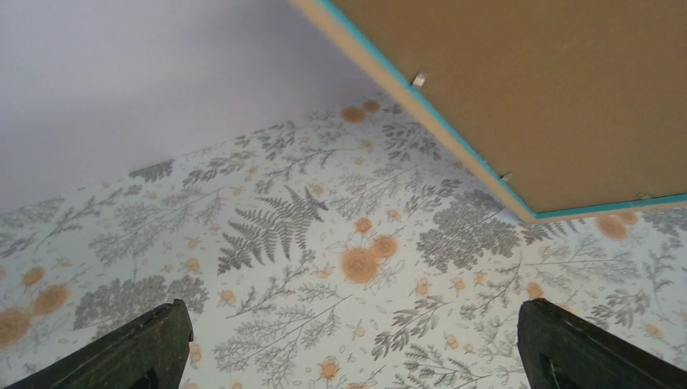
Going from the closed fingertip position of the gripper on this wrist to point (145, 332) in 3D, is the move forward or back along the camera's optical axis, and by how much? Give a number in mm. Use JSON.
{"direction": "back", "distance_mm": 19}

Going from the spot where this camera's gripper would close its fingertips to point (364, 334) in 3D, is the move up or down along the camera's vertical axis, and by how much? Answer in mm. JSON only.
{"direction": "down", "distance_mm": 115}

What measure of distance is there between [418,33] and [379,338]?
0.966 feet

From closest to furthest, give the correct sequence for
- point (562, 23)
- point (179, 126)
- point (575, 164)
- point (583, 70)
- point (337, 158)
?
point (562, 23), point (583, 70), point (575, 164), point (179, 126), point (337, 158)

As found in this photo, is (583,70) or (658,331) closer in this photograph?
(583,70)

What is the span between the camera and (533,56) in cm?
25.4

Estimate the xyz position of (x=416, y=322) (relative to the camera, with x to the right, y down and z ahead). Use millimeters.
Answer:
(78, 141, 384)

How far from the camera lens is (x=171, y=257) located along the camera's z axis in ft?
1.32

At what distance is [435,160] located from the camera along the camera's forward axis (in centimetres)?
53.2

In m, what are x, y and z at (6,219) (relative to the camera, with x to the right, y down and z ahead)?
(-0.404, 0.031, 0.414)

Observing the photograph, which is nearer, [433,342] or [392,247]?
[433,342]

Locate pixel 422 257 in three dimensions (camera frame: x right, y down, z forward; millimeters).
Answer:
(95, 78, 432)

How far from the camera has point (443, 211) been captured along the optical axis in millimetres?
476

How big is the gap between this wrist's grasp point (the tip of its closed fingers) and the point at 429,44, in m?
0.22

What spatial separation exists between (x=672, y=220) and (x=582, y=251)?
17.4 cm

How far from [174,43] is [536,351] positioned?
424 mm

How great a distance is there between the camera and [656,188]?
0.35 m

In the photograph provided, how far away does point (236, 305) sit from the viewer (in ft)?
1.24

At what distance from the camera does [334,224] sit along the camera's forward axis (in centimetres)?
45.0

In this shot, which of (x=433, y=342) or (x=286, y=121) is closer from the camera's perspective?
(x=433, y=342)

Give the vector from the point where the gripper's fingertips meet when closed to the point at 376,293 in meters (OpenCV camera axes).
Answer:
(0.034, 0.080, 0.304)

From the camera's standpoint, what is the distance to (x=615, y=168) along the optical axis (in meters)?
0.34

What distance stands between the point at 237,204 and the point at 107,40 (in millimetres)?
222

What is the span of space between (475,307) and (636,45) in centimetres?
28.7

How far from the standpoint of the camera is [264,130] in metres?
0.54

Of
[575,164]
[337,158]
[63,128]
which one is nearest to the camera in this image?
[575,164]

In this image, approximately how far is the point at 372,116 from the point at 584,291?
15.07 inches
